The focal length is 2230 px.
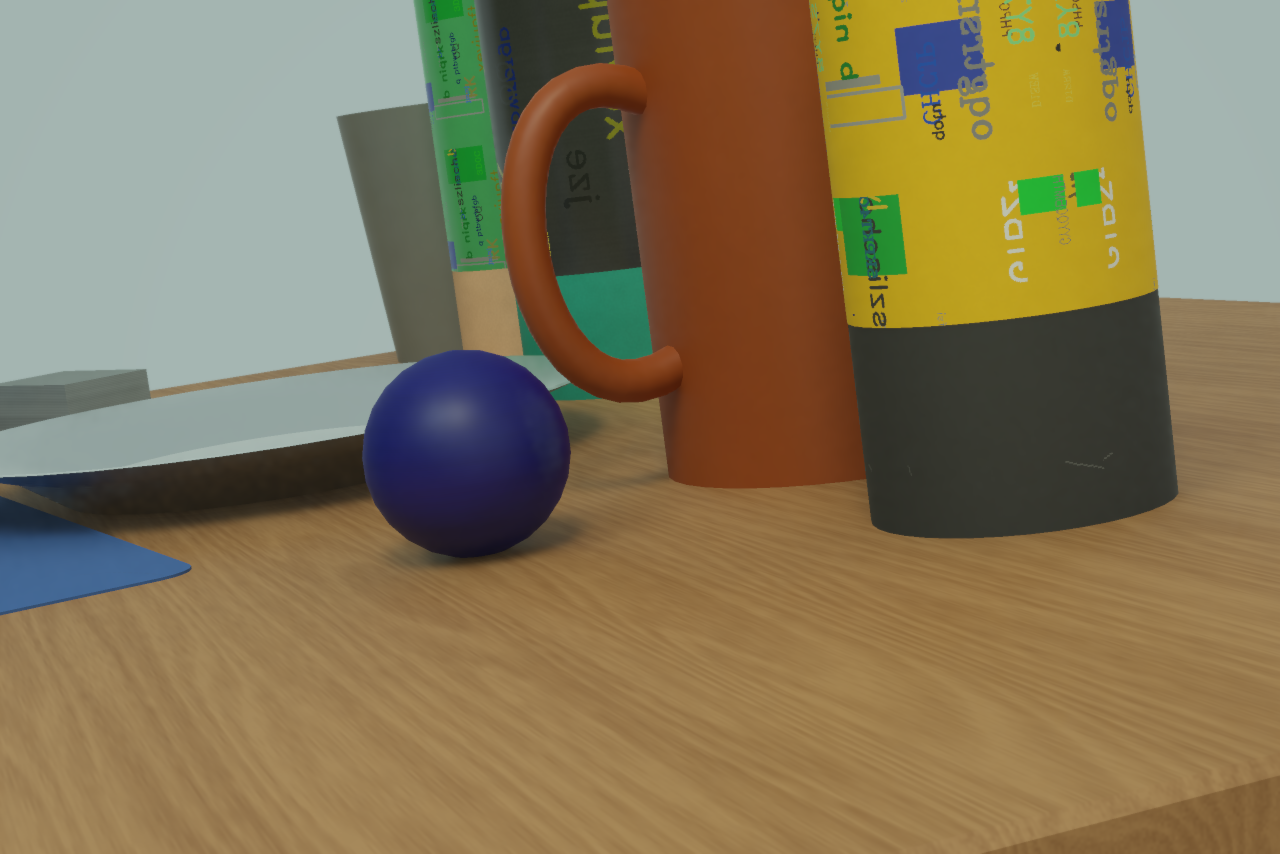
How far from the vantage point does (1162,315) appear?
2.399ft

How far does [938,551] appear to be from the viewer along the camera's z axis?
1.329 feet

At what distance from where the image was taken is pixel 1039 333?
1.326 ft

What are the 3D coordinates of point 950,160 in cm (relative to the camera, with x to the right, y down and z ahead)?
(5.6, -4.8, 40.2)

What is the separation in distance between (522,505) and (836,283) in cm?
9.2

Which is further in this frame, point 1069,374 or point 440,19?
point 440,19

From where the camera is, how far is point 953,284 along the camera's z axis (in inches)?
15.96

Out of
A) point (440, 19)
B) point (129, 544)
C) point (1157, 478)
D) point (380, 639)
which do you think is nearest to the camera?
point (380, 639)

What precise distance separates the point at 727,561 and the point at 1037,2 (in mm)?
117

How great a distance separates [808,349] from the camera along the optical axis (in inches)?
19.25

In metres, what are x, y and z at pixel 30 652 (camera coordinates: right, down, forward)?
(-0.116, 0.043, 0.423)

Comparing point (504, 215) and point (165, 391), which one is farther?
point (165, 391)

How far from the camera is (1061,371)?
0.405 meters

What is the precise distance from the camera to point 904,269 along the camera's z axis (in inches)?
16.16

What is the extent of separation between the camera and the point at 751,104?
0.483 metres

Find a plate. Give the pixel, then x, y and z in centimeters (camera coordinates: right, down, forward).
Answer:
[207,435], at (-13.3, 0.3, 68.2)

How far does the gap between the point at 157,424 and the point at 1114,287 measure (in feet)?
1.201

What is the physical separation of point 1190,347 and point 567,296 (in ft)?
0.635
